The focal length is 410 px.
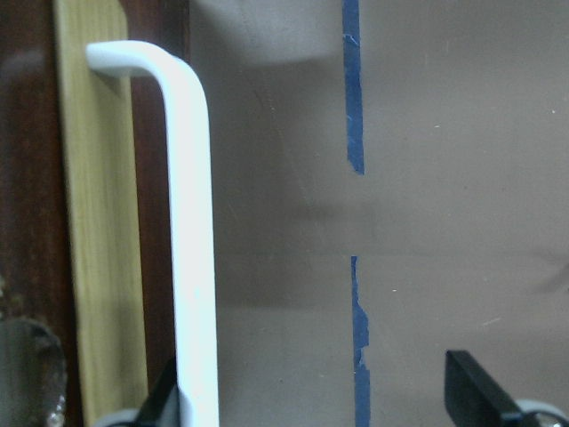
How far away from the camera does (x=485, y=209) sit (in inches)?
9.52

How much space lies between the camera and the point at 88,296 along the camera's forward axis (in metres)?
0.128

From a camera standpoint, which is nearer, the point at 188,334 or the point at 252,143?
the point at 188,334

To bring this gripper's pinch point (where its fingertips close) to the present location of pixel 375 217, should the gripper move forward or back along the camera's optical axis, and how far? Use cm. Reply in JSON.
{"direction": "forward", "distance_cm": 9.9}

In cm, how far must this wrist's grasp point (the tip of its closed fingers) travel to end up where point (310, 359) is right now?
12.6

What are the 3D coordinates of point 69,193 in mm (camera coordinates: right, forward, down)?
(-66, 124, -5)

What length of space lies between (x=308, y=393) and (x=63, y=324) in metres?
0.200

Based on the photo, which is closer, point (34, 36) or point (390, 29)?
point (34, 36)

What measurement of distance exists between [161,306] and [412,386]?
0.183m

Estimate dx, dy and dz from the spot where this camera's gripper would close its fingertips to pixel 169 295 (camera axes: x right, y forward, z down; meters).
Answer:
(-0.058, 0.003, -0.026)

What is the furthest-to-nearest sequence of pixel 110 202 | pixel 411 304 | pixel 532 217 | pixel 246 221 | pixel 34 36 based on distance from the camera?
pixel 246 221 → pixel 411 304 → pixel 532 217 → pixel 110 202 → pixel 34 36

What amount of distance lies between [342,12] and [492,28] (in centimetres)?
8.6

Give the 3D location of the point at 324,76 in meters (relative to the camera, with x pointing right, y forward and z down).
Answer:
(0.022, 0.257, -0.084)

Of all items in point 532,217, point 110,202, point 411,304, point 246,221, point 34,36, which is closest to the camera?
point 34,36

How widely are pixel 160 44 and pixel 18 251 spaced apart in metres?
0.102

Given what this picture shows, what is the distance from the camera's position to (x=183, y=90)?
0.121m

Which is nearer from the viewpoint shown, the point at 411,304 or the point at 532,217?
the point at 532,217

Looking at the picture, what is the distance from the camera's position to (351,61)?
252mm

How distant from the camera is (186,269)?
11.9cm

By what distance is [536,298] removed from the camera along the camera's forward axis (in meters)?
0.240

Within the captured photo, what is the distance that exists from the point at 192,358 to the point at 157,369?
0.046 meters

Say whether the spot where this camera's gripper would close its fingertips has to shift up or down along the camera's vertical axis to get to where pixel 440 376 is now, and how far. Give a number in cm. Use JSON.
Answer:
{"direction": "down", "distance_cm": 4.4}

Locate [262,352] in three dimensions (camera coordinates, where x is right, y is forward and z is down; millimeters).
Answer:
(-19, 287, 99)

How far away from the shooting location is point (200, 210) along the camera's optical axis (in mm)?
121

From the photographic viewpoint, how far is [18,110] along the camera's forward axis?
113 millimetres

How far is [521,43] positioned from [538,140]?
0.055 metres

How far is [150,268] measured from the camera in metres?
0.153
